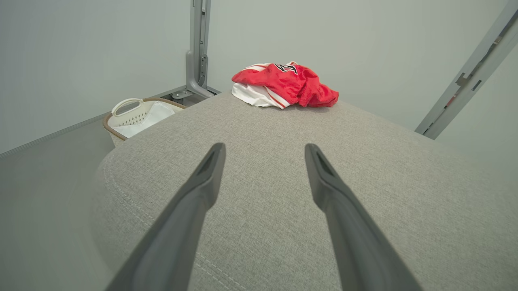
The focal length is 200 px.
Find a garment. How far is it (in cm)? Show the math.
Pixel: (277, 85)
Endpoints: (233, 87), (320, 83)
Apparent size = sqrt((320 - 233)^2 + (87 - 83)^2) = 87 px
Real size: about 17.9 cm
Depth = focal length * real size / apparent size = 200 * 17.9 / 87 = 41.1 cm
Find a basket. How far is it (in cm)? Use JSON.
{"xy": [130, 117], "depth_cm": 67.2}
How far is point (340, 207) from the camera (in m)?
0.069
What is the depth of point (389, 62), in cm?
66.1
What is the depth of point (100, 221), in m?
0.220
